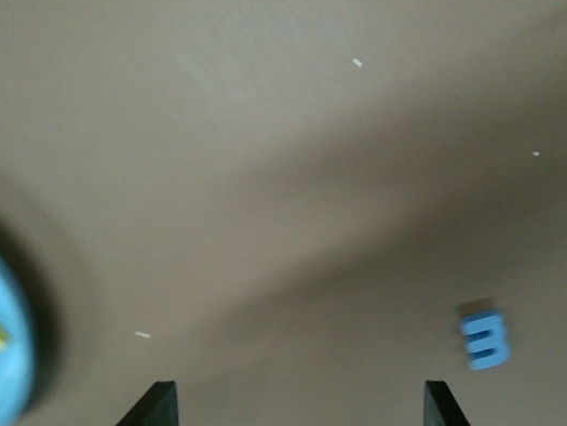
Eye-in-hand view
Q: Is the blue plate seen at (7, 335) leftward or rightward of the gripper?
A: Left, as far as I can tell.
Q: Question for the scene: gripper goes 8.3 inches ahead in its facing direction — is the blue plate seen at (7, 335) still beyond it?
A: Nope
